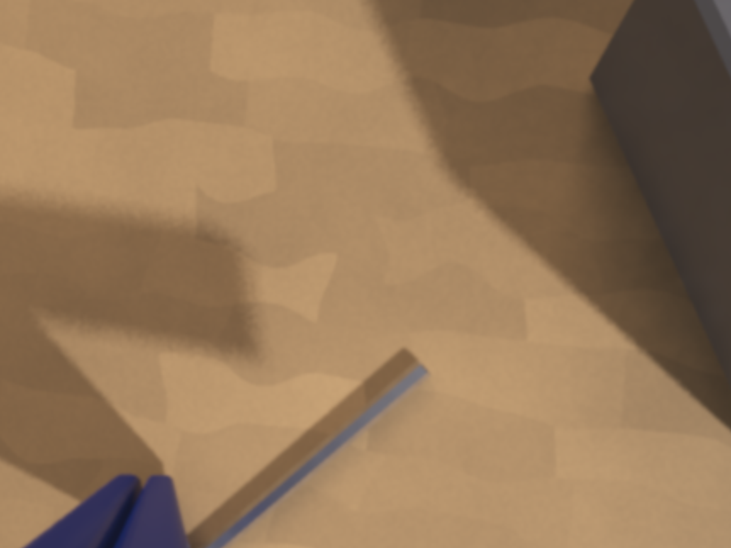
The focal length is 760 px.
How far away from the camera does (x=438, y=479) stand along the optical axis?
0.116 metres

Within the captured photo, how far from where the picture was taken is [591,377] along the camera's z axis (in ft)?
0.372

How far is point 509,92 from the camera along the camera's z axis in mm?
116

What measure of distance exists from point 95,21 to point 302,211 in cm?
4.8

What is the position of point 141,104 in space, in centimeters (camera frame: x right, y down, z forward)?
(-3.7, -2.8, 12.4)

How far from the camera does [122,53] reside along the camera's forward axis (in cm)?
12.4

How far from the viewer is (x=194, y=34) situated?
0.123 metres

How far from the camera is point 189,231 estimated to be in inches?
4.80

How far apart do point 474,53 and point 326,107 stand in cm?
2.4

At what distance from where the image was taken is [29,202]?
4.95 inches

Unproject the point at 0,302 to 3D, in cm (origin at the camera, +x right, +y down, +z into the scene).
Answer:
(-6.2, 0.5, 12.6)

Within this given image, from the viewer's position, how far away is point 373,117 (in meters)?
0.119

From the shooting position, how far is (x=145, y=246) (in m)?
0.123

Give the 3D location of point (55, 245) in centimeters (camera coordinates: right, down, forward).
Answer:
(-5.2, -0.5, 12.5)
